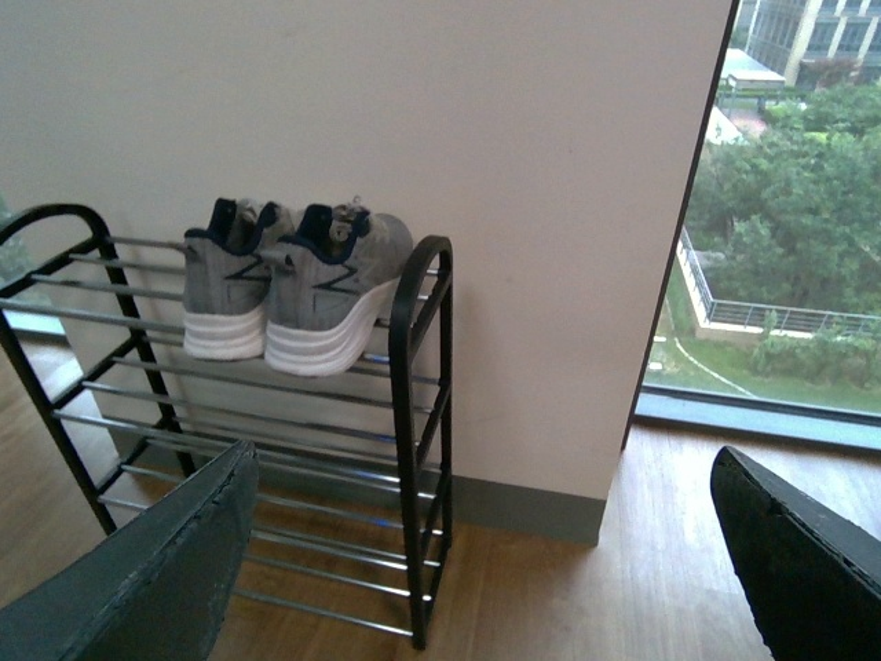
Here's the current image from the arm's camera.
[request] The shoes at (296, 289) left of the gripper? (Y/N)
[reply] Y
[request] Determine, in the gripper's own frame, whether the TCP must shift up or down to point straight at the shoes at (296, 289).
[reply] down
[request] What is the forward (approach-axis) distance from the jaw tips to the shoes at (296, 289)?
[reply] 336 millimeters
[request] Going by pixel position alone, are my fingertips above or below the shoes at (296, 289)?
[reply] below
